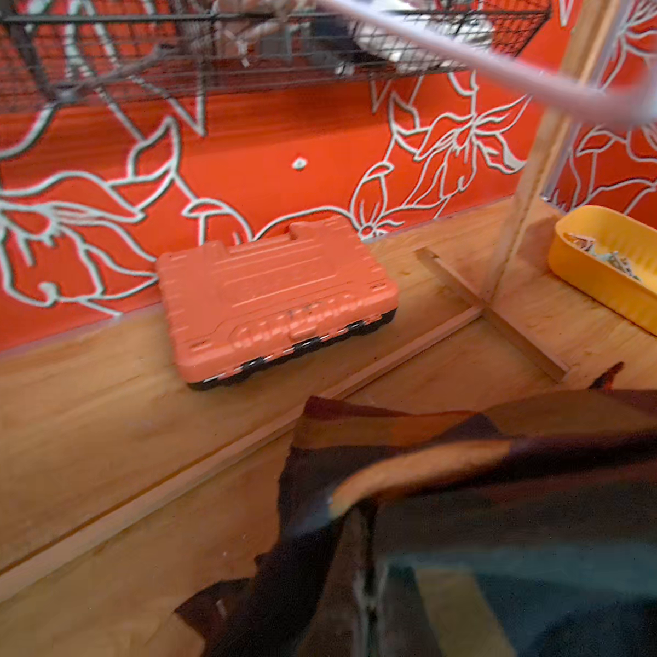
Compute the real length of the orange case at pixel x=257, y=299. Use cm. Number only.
25.9
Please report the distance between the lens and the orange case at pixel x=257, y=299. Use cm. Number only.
43.4
